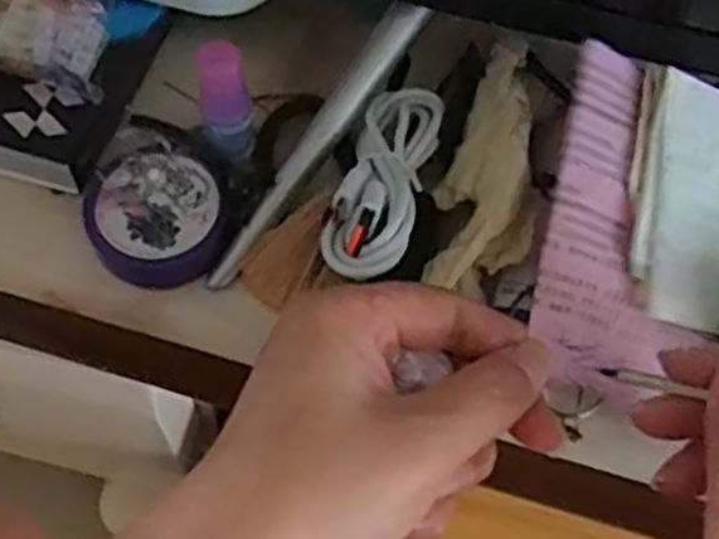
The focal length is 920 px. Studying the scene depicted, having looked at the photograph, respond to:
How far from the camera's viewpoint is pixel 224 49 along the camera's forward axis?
32.3 centimetres

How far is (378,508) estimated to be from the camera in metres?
0.231

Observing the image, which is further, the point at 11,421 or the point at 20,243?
the point at 11,421

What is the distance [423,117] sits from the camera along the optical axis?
0.339m

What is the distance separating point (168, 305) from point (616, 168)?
0.168 m

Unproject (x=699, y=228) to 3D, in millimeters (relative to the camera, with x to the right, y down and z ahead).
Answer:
(113, -14, 305)

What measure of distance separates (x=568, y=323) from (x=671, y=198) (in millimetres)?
56

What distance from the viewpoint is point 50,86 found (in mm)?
352

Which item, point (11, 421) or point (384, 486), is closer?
point (384, 486)

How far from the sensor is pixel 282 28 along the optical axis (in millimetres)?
395

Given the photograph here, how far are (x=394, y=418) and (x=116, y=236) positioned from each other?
143 mm

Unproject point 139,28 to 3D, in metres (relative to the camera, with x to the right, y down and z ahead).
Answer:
(-0.087, -0.096, 0.364)

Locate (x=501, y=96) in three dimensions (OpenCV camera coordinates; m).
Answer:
(0.050, -0.061, 0.325)

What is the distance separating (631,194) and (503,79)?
6.5 cm

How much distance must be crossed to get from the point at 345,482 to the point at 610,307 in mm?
116

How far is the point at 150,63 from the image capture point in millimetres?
379

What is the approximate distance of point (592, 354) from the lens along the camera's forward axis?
289 mm

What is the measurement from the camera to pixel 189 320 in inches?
13.49

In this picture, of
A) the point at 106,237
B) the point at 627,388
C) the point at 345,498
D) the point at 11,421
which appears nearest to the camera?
the point at 345,498

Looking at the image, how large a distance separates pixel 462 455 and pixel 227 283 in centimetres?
12.7

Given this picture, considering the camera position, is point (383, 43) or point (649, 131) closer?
point (649, 131)

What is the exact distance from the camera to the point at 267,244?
339 millimetres

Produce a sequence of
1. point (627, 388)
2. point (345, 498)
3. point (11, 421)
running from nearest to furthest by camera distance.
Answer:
point (345, 498)
point (627, 388)
point (11, 421)
